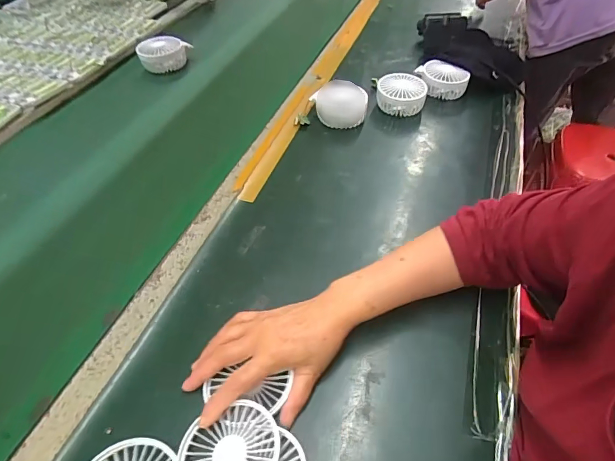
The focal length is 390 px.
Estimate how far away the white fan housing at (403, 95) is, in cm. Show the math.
Endpoints: (375, 95), (427, 95)
Actual size: about 9.5 cm
Size in pixels = 427 - 375 = 52 px
Distance from the camera = focal length * actual size / size in pixels = 390 * 9.5 / 52 = 71.2 cm
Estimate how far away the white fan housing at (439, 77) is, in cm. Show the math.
Endpoints: (414, 72), (469, 72)
Actual size: about 10.6 cm
Size in pixels = 469 - 414 = 55 px
Distance from the camera = focal length * actual size / size in pixels = 390 * 10.6 / 55 = 75.2 cm
